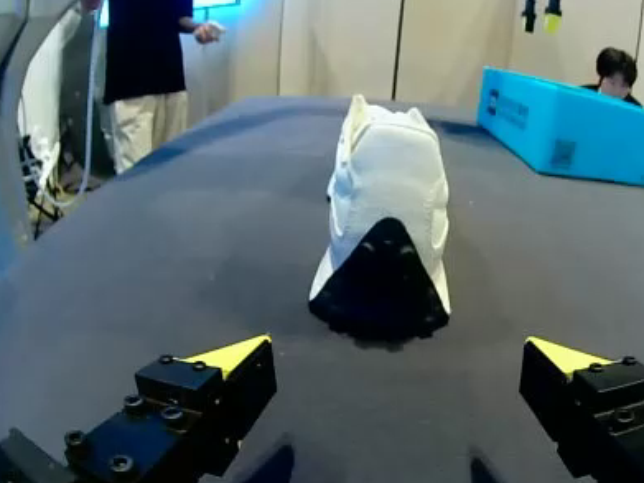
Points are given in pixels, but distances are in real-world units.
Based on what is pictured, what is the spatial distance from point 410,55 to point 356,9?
0.392 metres

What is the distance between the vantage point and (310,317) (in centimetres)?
22.3

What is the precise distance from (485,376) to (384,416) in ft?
0.209

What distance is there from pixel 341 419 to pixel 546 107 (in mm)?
512

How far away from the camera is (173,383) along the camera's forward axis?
0.273 ft

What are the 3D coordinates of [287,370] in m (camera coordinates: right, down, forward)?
(-0.022, 0.072, 0.187)

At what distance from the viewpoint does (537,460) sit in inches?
4.75

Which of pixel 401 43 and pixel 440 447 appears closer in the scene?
pixel 440 447

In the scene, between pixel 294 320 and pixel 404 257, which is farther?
pixel 294 320

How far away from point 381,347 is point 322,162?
0.325 metres

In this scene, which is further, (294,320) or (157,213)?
(157,213)

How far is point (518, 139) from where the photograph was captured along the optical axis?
1.705 ft

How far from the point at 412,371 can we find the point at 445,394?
0.077 ft

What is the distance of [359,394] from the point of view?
0.171 metres

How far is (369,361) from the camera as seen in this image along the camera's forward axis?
19.0 cm

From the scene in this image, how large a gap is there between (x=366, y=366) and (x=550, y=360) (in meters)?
0.123

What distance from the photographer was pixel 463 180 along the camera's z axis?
42.1 cm

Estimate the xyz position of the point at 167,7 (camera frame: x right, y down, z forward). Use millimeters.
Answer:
(-581, -757, 902)

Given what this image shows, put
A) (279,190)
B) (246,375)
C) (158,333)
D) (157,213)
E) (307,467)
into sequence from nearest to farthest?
(246,375) < (307,467) < (158,333) < (157,213) < (279,190)

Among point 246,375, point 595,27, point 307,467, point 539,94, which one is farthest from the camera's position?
point 595,27

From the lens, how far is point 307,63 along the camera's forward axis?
5.857 feet

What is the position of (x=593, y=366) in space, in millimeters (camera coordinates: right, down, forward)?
(63, 32, 61)

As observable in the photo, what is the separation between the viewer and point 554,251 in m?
0.274
